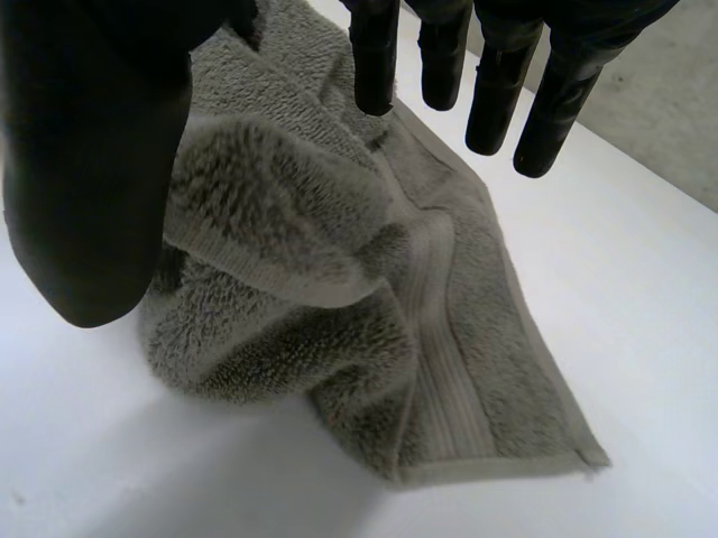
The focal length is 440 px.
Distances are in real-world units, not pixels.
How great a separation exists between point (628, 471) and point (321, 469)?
0.158m

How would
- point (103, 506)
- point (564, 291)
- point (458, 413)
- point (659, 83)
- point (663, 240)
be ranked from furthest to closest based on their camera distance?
point (659, 83) → point (663, 240) → point (564, 291) → point (458, 413) → point (103, 506)

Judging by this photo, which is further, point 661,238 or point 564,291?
point 661,238

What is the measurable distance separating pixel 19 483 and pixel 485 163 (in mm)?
413

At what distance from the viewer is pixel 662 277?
39.2cm

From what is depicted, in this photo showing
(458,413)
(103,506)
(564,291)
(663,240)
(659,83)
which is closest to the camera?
(103,506)

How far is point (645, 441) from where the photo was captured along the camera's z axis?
9.41 inches

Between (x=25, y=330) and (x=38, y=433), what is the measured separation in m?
0.046

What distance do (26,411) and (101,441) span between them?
3.0 cm

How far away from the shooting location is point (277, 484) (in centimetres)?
17.2

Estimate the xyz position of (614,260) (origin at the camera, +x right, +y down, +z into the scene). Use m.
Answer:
(0.226, -0.004, 0.383)

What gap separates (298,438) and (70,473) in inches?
3.28

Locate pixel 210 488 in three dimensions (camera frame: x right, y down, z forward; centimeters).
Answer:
(-5.5, 8.4, 16.6)

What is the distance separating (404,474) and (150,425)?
0.345 feet

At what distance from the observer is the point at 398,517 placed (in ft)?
0.565

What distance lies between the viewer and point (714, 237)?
0.527 metres

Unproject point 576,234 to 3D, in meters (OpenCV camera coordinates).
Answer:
(0.197, -0.027, 0.393)

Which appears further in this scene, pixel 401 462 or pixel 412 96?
pixel 412 96

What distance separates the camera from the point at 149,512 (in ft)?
0.518

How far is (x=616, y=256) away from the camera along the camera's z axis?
392mm

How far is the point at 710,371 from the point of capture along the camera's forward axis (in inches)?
12.19

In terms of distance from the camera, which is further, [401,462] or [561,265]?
[561,265]

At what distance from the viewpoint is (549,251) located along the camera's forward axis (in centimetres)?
35.7
